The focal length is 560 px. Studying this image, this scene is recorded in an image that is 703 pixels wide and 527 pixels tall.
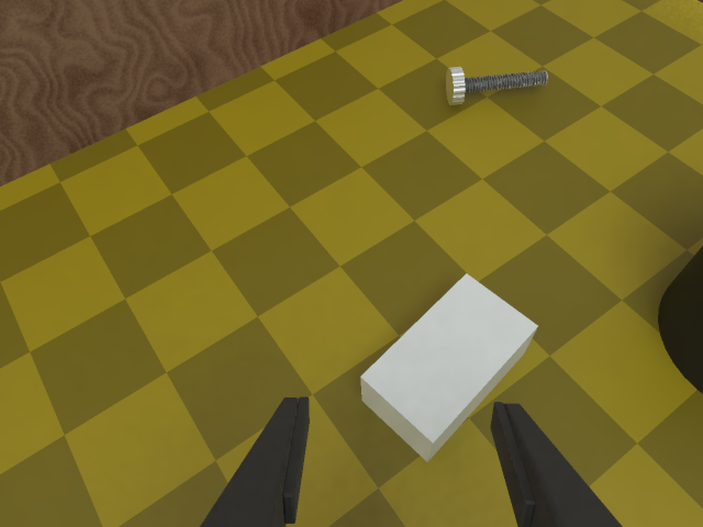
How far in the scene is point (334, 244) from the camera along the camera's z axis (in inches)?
12.44

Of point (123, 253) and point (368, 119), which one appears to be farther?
point (368, 119)

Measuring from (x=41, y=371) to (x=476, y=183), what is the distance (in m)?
0.258

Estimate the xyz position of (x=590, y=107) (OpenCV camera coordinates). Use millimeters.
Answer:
(157, -103, 369)

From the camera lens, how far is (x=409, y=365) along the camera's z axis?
0.794 feet

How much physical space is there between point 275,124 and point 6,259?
0.180 meters

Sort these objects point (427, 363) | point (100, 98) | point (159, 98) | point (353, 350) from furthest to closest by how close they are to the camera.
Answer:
point (159, 98), point (100, 98), point (353, 350), point (427, 363)

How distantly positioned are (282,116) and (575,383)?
9.58 inches

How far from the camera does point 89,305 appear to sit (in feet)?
0.985

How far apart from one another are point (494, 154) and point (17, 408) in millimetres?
297

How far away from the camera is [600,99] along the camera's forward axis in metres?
0.372

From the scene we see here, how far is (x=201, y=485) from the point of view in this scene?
0.247m

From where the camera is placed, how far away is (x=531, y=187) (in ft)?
1.093

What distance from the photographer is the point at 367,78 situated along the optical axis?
1.291ft

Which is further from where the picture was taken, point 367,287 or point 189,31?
point 189,31

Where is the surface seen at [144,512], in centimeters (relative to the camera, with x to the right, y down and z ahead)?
(-8.9, 10.7, 24.2)

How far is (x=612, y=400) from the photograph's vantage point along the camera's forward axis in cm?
26.1
